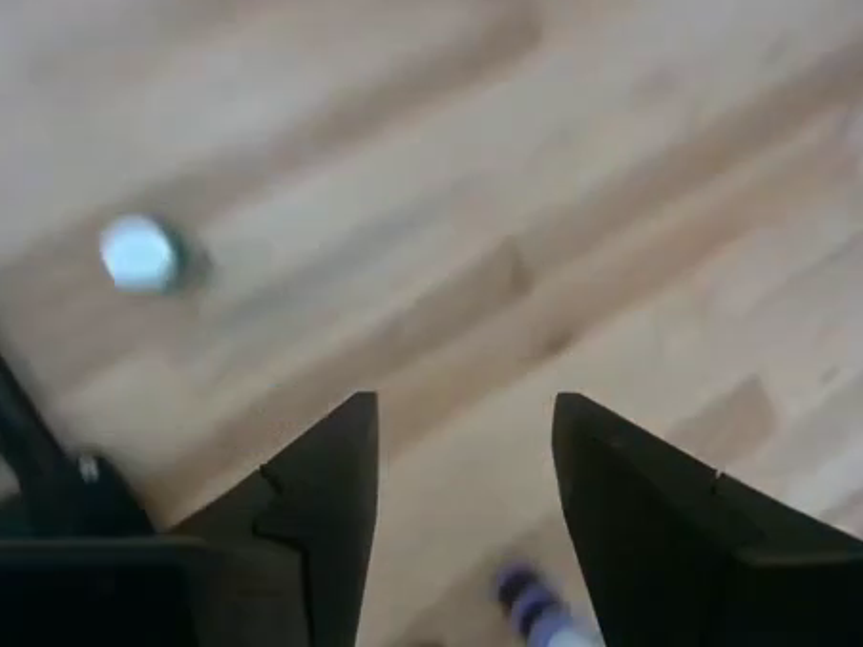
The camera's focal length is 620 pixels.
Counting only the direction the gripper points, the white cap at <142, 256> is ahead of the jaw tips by 15 centimetres.
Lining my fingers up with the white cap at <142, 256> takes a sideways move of 13 centimetres to the left.
